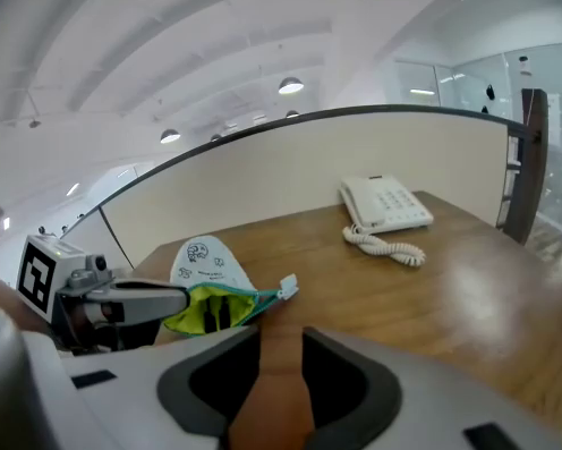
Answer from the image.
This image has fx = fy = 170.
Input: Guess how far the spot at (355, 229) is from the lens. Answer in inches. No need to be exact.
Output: 12 inches
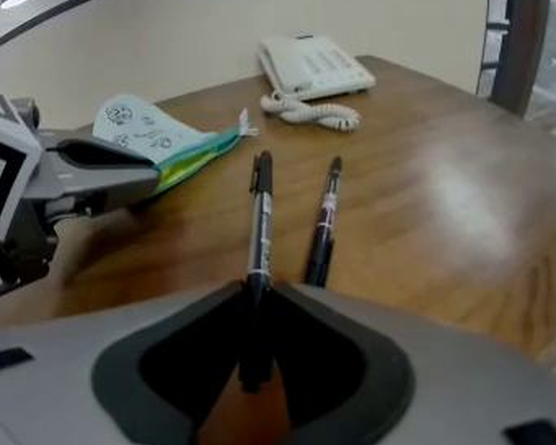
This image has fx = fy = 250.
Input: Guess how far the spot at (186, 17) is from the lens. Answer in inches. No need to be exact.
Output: 14 inches
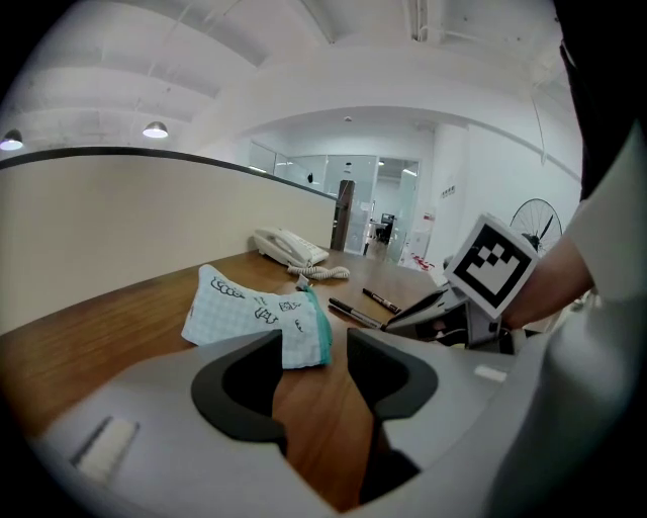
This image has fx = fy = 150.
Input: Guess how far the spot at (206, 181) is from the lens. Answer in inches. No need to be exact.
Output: 12 inches
